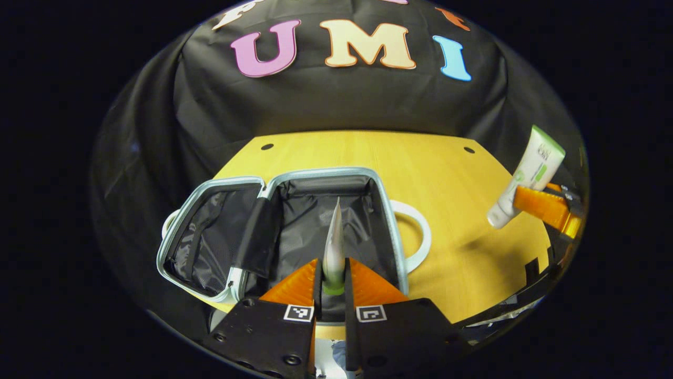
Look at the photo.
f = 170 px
Tell me the distance between the camera and the green cap at (334,290). I need it in centimetres.

approximately 11.7 centimeters

which of the surface at (229,91) and the small suitcase at (389,220) does the camera see from farther away

the surface at (229,91)

I want to know how far the small suitcase at (389,220) is from the green cap at (334,290). I need it in centimetres.

approximately 16.0 centimeters

The surface at (230,297) or the surface at (241,221): which one is nearer the camera?

the surface at (230,297)

Does the camera see the surface at (430,214) from a shorter distance than the surface at (213,97)? Yes or no?

yes

Tell me the distance from the viewpoint to the surface at (421,95). I need it in centimetres.

approximately 51.6 centimeters

dist the surface at (291,84) to the surface at (229,91) in centimetres?

approximately 30.7 centimeters

